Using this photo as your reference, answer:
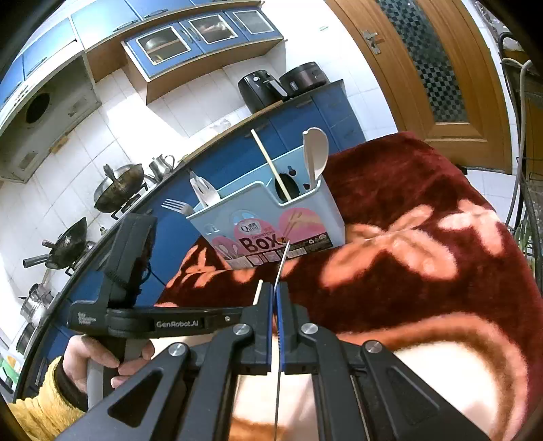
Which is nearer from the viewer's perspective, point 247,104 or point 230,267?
point 230,267

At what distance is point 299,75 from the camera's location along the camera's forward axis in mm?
1075

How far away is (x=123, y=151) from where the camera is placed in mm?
942

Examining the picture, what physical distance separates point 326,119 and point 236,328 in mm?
1328

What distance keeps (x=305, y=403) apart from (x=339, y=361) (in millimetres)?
99

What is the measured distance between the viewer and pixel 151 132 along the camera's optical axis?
3.324ft

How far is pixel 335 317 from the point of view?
16.6 centimetres

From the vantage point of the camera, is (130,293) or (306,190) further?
(306,190)

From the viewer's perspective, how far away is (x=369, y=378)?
0.05m

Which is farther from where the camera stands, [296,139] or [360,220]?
[296,139]

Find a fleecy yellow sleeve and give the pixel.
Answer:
(44, 407)

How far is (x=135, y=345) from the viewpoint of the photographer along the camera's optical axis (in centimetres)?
12.7

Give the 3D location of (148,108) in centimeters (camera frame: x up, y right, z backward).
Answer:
(80.5, -78.5, -96.0)

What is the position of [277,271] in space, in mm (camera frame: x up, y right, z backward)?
(-45, 6, -260)

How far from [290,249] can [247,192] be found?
9.0cm

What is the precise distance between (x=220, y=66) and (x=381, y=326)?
1.69 m

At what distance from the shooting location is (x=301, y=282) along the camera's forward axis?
22.1 cm

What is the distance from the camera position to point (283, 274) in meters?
0.25
